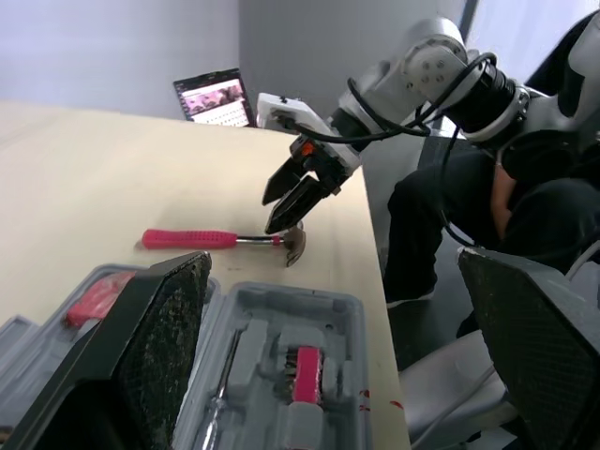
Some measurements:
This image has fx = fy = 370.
**Question:** Who is nearer to the camera, pixel (481,402) or pixel (255,366)?
**Answer:** Comparing pixel (481,402) with pixel (255,366), the nearer to the camera is pixel (255,366).

**Question:** Determine whether pixel (368,226) or pixel (406,67) is closer to the camera.
**Answer:** Of pixel (368,226) and pixel (406,67), the shallower in depth is pixel (406,67).

**Question:** When you look at this picture and think about how far things are from the camera, which would you say is nearer, pixel (231,324) or pixel (212,117)?
**Answer:** Out of pixel (231,324) and pixel (212,117), closest to the camera is pixel (231,324).

**Question:** If I drew a straight line from pixel (406,67) to pixel (280,422), how long would it be?
**Answer:** Pixel (280,422) lies at a distance from pixel (406,67) of about 28.9 cm.

**Question:** How far into the scene is pixel (280,422), counting from the camera?
**Answer:** Pixel (280,422) has a depth from the camera of 23.1 cm.

**Question:** Not the pixel distance, the real one: how far is pixel (368,226) from pixel (231,324)?
**Answer:** Going straight from pixel (368,226) to pixel (231,324) covers 22.5 cm.

